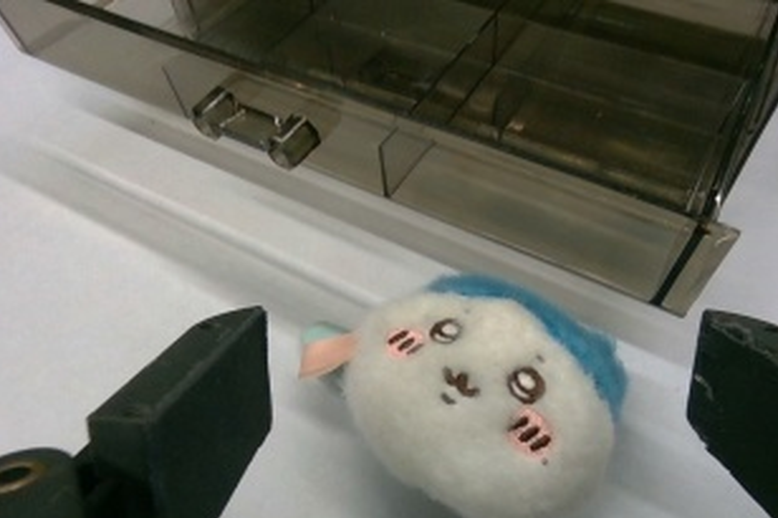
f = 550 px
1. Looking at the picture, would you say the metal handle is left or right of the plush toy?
Left.
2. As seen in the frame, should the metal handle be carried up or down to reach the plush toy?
Down.
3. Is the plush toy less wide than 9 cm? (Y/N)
Y.
